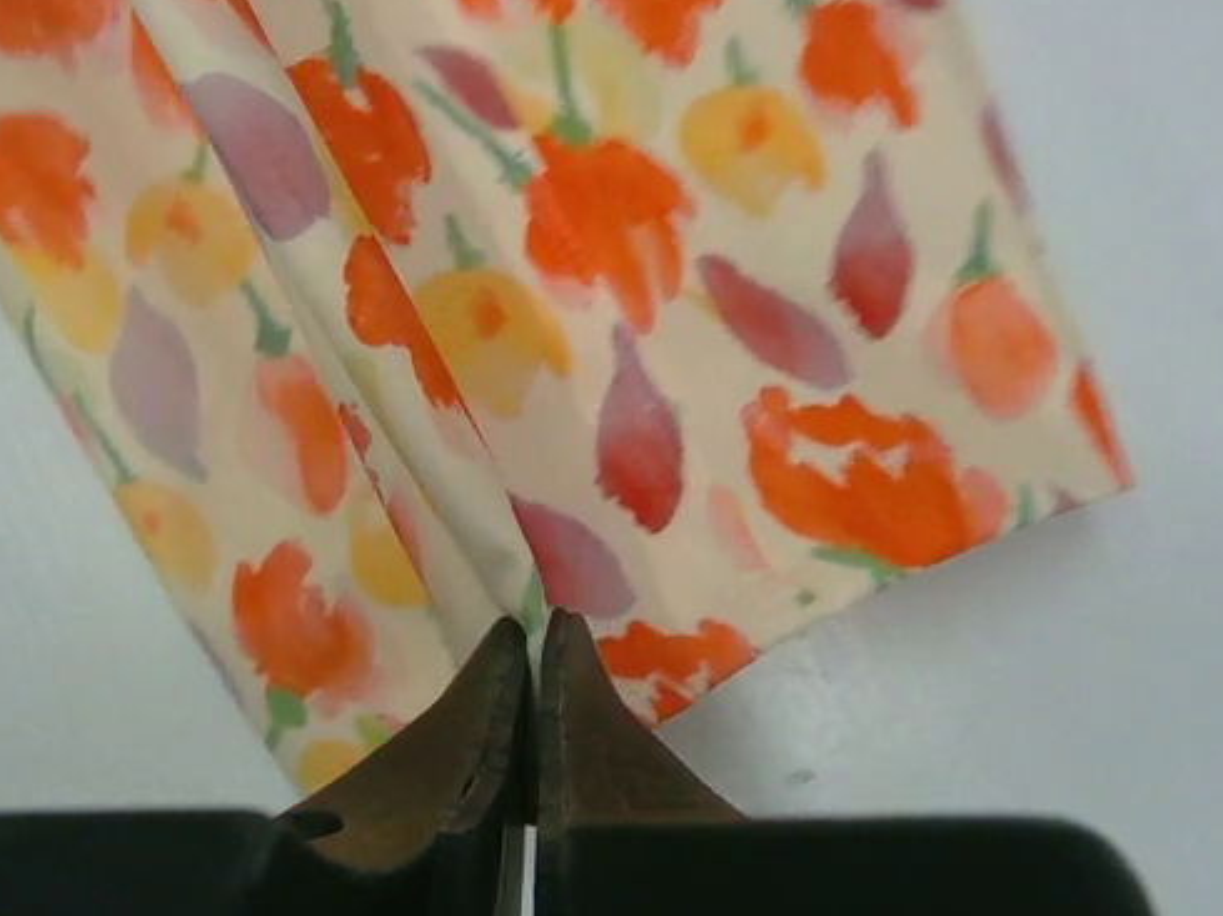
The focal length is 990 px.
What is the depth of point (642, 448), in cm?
20.3
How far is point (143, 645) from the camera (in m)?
0.23
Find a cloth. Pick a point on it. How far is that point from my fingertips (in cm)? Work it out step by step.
Where the fingertips would meet: pixel (541, 639), depth ≈ 14.9 cm
Cloth: pixel (462, 265), depth ≈ 20.1 cm
Ahead = object depth - fingertip depth = 20.1 - 14.9 = 5.2 cm
Right of the fingertips ≈ -1.8 cm
Down from the fingertips ≈ -6.9 cm
Total distance = √(ahead² + right² + down²) = √(5.2² + (-1.8)² + (-6.9)²) = 8.8 cm
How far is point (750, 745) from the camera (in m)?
0.23
